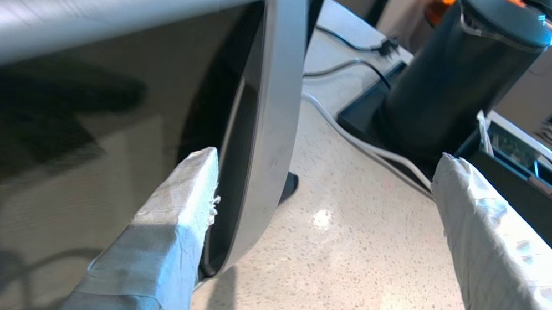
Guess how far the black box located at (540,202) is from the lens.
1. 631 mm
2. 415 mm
2
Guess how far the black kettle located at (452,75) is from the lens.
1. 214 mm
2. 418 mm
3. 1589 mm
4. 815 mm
2
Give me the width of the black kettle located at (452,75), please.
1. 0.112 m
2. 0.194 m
1
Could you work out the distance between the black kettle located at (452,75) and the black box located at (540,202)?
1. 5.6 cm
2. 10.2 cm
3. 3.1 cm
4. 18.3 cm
4
